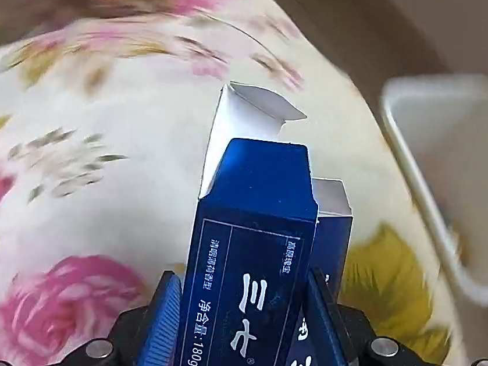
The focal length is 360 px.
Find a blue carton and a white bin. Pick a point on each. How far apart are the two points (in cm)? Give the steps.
Blue carton: at (253, 237), depth ≈ 10.7 cm
White bin: at (473, 163), depth ≈ 42.6 cm
Gap in the image plane ≈ 32.6 cm
Depth gap = 42.6 - 10.7 = 31.9 cm
Total distance = √(gap in the image plane² + depth gap²) = √(32.6² + 31.9²) = 45.6 cm
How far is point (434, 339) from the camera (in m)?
0.229
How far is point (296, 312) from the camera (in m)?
0.107
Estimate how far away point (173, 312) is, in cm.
10.1
